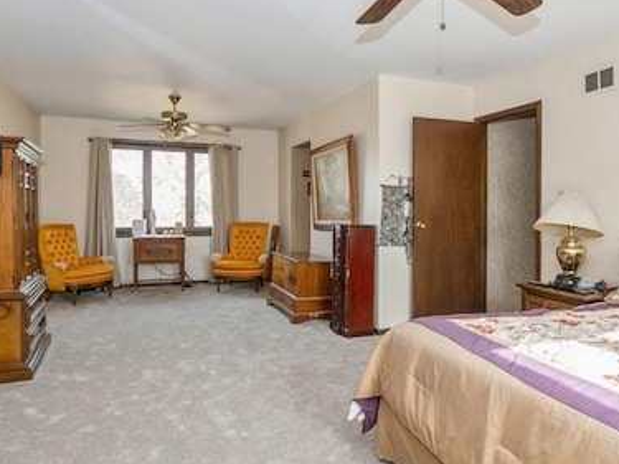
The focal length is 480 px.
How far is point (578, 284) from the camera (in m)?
3.195
